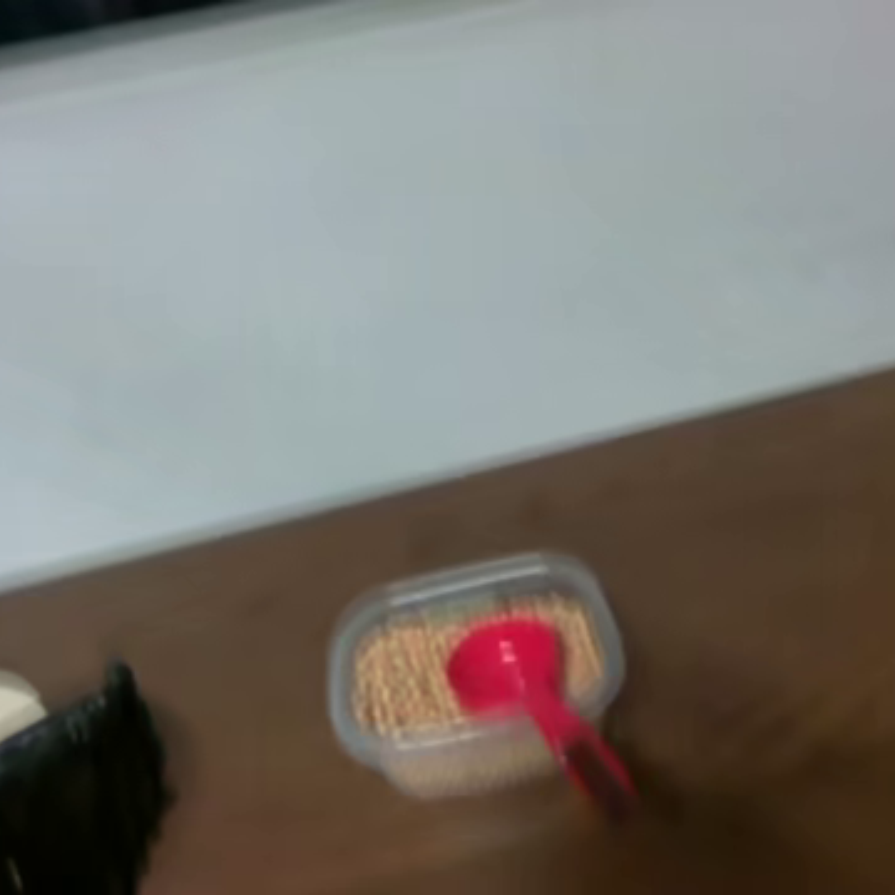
What distance separates the red plastic scoop from the camera? ~45.3 cm
What direction, left or right, puts the gripper in line with the red plastic scoop? left
